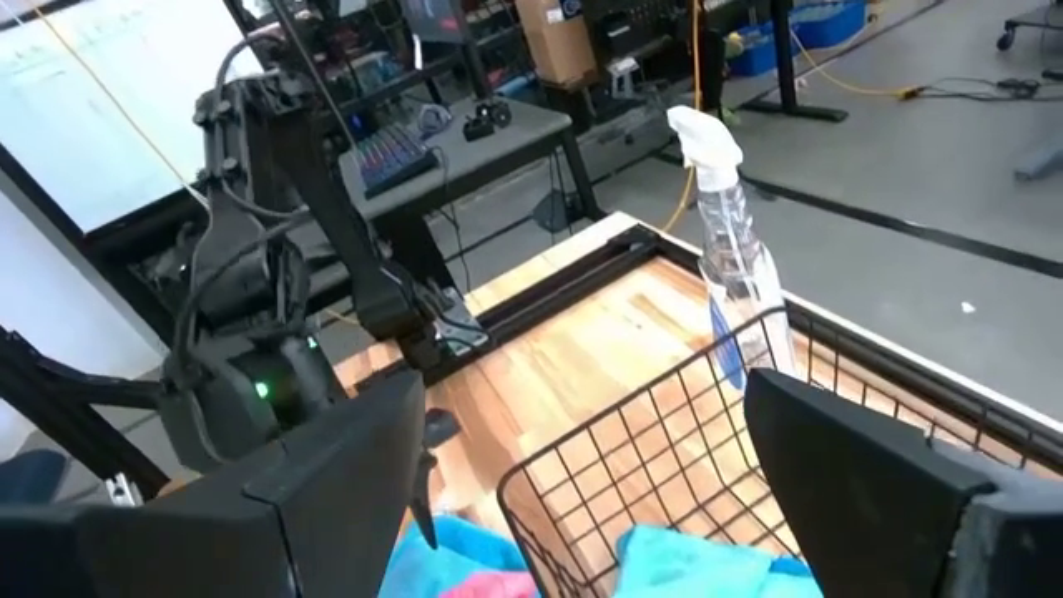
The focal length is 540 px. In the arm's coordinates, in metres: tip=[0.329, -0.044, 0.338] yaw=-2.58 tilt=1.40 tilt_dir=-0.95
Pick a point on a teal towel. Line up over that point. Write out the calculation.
Teal towel: at (676, 563)
Spot straight below the gripper: below the picture
Gap right in the picture ≈ -0.015 m
Gap up in the picture ≈ 0.131 m
Picture right, in the arm's axes = (cos(yaw), sin(yaw)) = (cos(-2.58), sin(-2.58)) = (-0.846, -0.533)
Picture up, in the arm's axes = (-sin(yaw), cos(yaw)) = (0.533, -0.846)
Move = gap right × picture right + gap up × picture up = -0.015 × (-0.846, -0.533) + 0.131 × (0.533, -0.846) = (0.083, -0.103) m
New position = tip + move = (0.329, -0.044) + (0.083, -0.103) = (0.412, -0.147) m
Distance to move = √(0.083² + (-0.103)²) = 0.132 m
Lined up before the move (within 0.02 m)? 0.132 ≥ 0.02, so no
